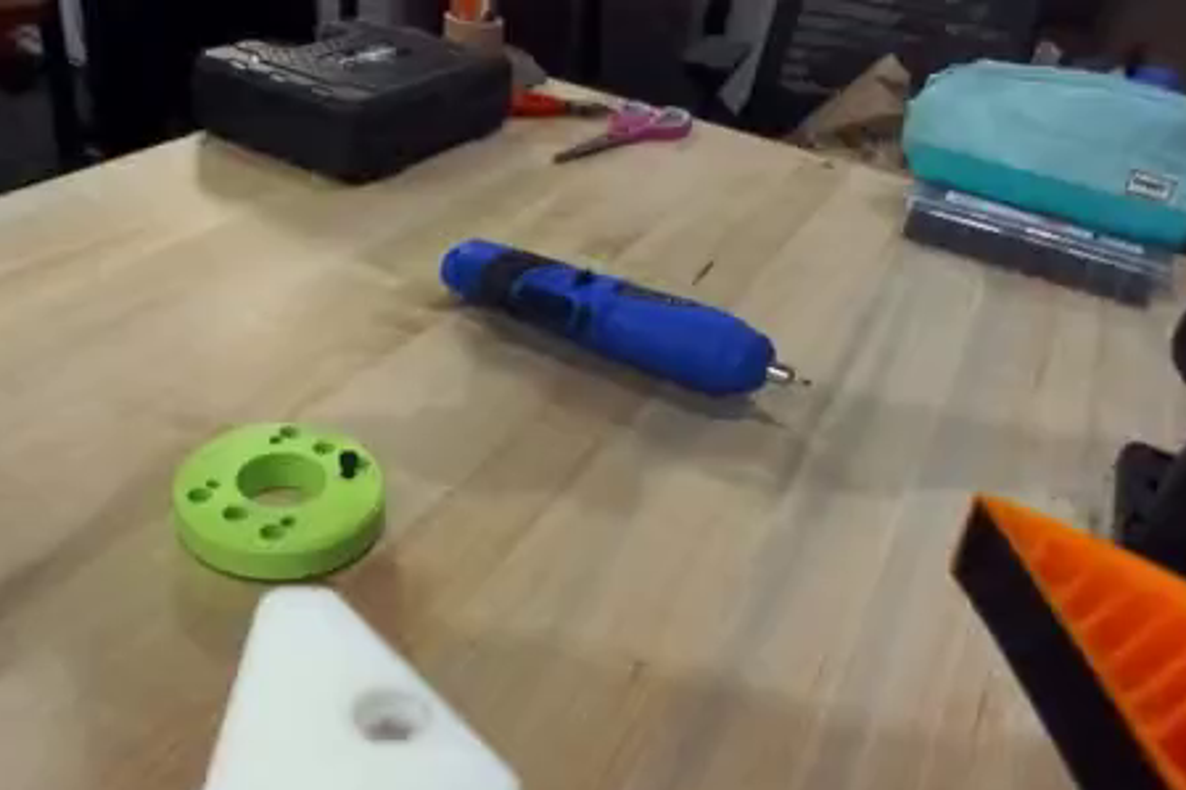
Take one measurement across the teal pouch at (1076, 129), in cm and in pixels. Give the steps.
Physical size: about 10.8 cm
Endpoints: (1053, 214), (1092, 74)
Apparent size = sqrt((1092 - 1053)^2 + (214 - 74)^2) = 145 px
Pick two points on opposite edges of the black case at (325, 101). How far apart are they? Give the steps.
Physical size: about 26.5 cm
Endpoints: (194, 101), (508, 101)
Apparent size = 508 - 194 = 314 px
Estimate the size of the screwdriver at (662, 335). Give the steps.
Physical size: about 21.8 cm
Endpoints: (446, 263), (796, 380)
Apparent size = sqrt((796 - 446)^2 + (380 - 263)^2) = 369 px
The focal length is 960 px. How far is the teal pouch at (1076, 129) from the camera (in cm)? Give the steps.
Distance from the camera = focal length * physical size / apparent size = 960 * 10.8 / 145 = 71.5 cm
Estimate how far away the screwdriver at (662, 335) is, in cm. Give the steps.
Distance from the camera = focal length * physical size / apparent size = 960 * 21.8 / 369 = 56.7 cm
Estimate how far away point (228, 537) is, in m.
0.379
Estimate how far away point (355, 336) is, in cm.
55.0
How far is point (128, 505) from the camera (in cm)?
41.6
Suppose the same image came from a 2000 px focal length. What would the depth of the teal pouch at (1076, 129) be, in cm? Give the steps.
Distance from the camera = focal length * physical size / apparent size = 2000 * 10.8 / 145 = 149.0 cm
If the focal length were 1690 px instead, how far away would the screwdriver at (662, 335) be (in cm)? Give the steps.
Distance from the camera = focal length * physical size / apparent size = 1690 * 21.8 / 369 = 99.8 cm
